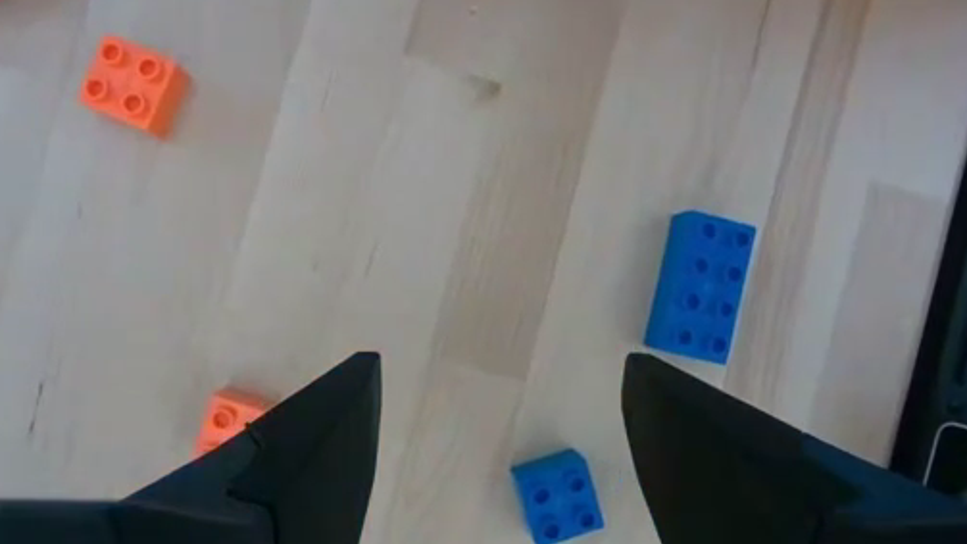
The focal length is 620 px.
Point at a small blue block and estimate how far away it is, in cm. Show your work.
Pixel: (558, 498)
Endpoints: (543, 455), (571, 539)
Span in pixels = √((571 − 543)² + (539 − 455)²) = 89 px
Real span ≈ 3.7 cm
Distance from the camera = focal length × real span / span in pixels = 620 × 3.7 / 89 = 25.8 cm
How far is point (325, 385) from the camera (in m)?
0.09
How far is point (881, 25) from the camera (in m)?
0.30
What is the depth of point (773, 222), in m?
0.30
